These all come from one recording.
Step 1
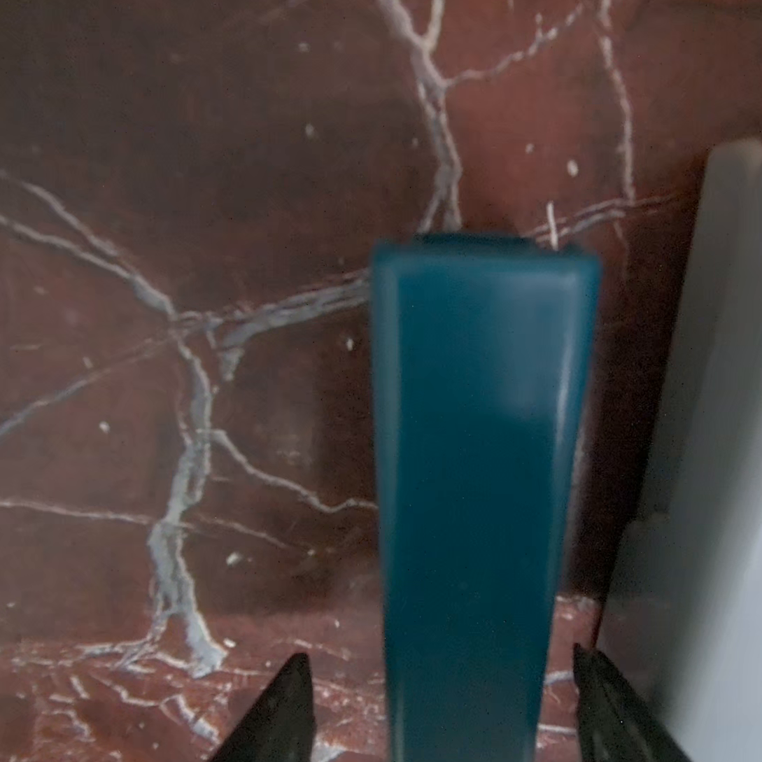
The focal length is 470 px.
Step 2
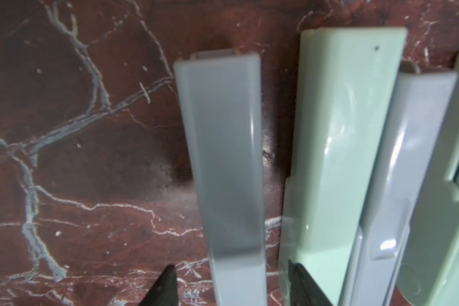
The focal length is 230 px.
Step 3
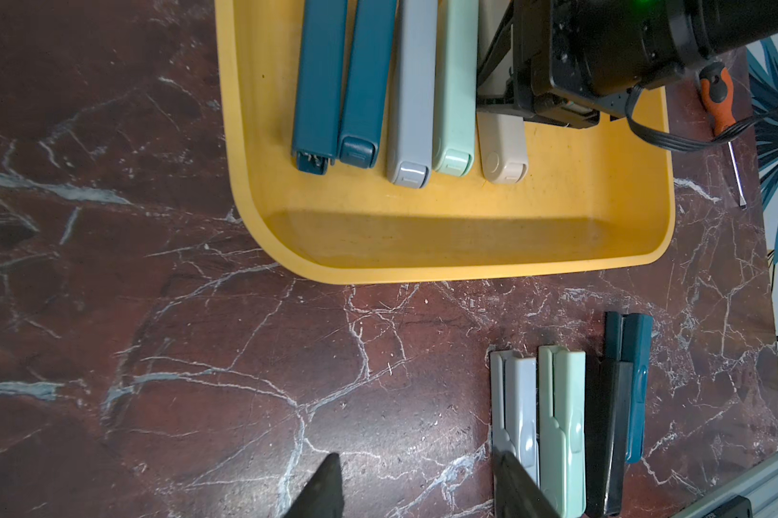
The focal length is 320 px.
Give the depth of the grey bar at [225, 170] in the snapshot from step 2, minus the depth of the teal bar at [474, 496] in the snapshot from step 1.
2.1 centimeters
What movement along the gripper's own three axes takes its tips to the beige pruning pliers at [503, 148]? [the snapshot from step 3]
right: 7.0 centimeters / up: 6.3 centimeters / forward: 21.5 centimeters
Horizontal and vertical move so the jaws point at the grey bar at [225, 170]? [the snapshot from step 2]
left: 0.3 centimeters / up: 4.1 centimeters
